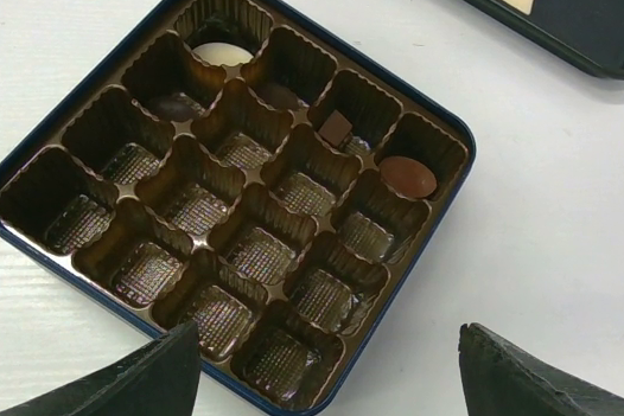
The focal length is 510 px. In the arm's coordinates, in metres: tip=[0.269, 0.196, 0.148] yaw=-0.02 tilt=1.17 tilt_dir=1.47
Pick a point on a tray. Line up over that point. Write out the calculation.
Tray: pixel (288, 221)
Going straight down, the gripper lands at: (282, 373)
Error right in the picture ~ -0.001 m
Error up in the picture ~ 0.077 m
Picture right, in the arm's axes = (cos(yaw), sin(yaw)) = (cos(-0.02), sin(-0.02)) = (1.000, -0.020)
Picture up, in the arm's axes = (-sin(yaw), cos(yaw)) = (0.020, 1.000)
Move = error right * picture right + error up * picture up = -0.001 * (1.000, -0.020) + 0.077 * (0.020, 1.000) = (0.001, 0.077) m
New position = tip + move = (0.269, 0.196) + (0.001, 0.077) = (0.270, 0.273) m
Length of the move = sqrt(0.001**2 + 0.077**2) = 0.077 m
Already lined up (within 0.02 m)? 0.077 >= 0.02, so no
